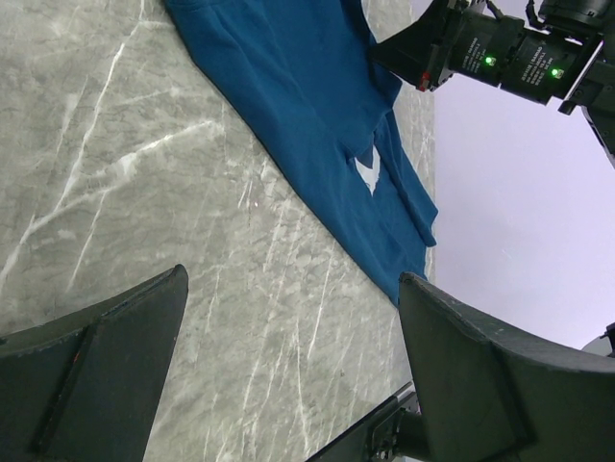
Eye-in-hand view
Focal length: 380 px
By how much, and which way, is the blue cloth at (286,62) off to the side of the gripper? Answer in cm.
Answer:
1.5 centimetres left
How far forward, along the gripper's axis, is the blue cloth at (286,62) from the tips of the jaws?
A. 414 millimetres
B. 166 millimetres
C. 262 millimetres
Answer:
C
